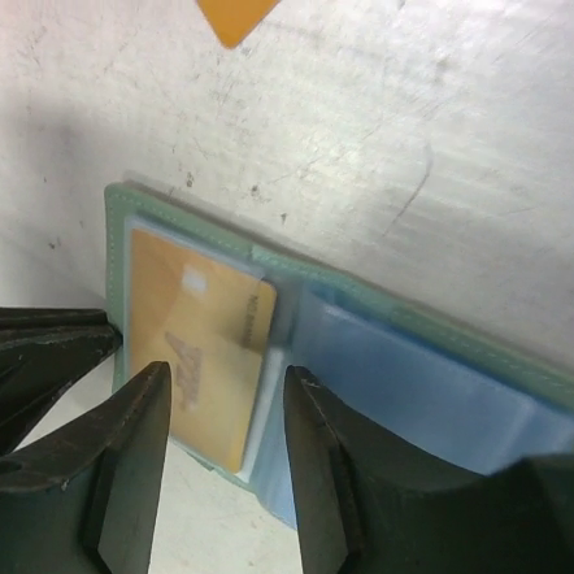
If every pixel's x were replaced by width minus x, which side would the card holder at (462, 395) land on, left or right?
A) right
B) left
B

Compared with the right side of the image, does the left side show more or less of the gold credit card at (200, 312)?
A) more
B) less
A

